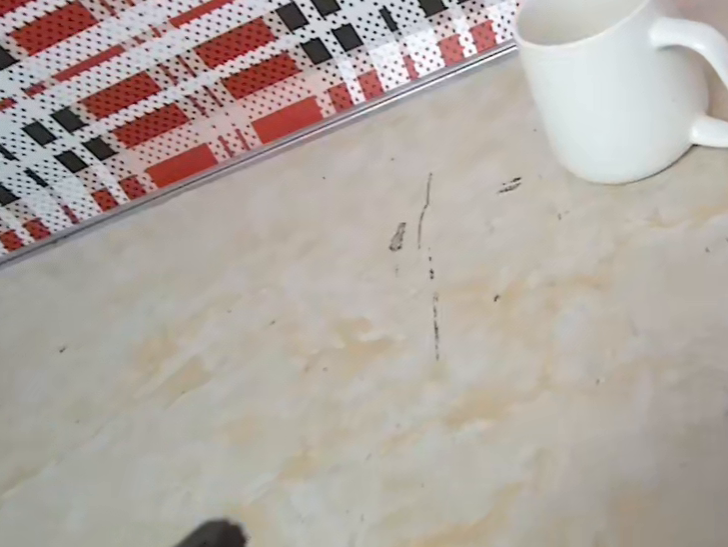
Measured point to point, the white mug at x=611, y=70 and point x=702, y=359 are 13.0 cm apart.
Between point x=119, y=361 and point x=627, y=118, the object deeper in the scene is point x=119, y=361.
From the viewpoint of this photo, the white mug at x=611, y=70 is 28.9 cm away.
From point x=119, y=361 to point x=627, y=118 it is 36.1 cm.
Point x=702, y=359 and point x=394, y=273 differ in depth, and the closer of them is point x=702, y=359.
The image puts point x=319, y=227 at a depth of 47.9 cm.
